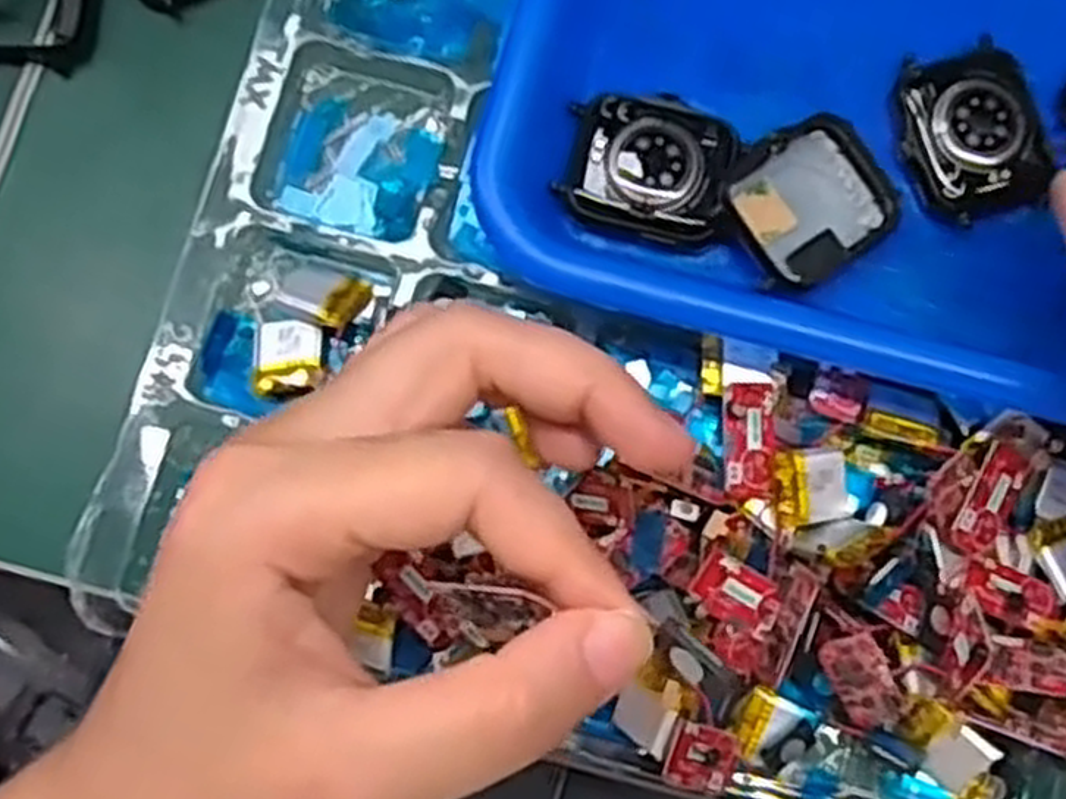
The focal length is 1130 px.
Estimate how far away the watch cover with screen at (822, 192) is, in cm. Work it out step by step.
Endpoints: (765, 137), (857, 260)
True size ≈ 3.9 cm
Size in the image = √((857 - 765)² + (260 - 137)²) = 154 px
Distance = focal length · true size / size in the image = 1130 · 3.9 / 154 = 28.6 cm
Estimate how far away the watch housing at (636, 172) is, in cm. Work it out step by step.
Endpoints: (558, 185), (727, 227)
True size ≈ 4.4 cm
Size in the image = √((727 - 558)² + (227 - 185)²) = 174 px
Distance = focal length · true size / size in the image = 1130 · 4.4 / 174 = 28.6 cm
